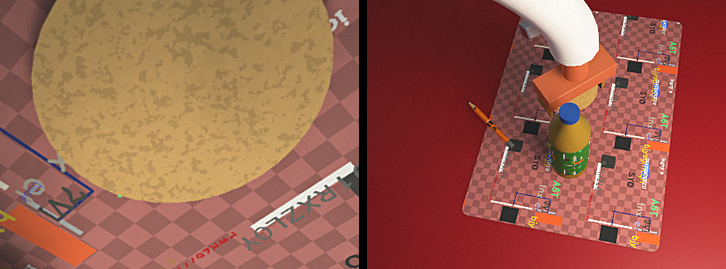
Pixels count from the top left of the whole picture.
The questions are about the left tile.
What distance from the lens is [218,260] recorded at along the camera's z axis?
0.19 m

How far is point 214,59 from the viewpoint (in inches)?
4.97

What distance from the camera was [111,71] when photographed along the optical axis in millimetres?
122

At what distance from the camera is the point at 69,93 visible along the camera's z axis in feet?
0.41

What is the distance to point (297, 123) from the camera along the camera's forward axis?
0.480 feet

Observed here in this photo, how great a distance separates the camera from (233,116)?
140 millimetres

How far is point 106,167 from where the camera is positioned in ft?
0.47

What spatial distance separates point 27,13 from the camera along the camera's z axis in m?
0.11

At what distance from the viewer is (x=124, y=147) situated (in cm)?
14.0
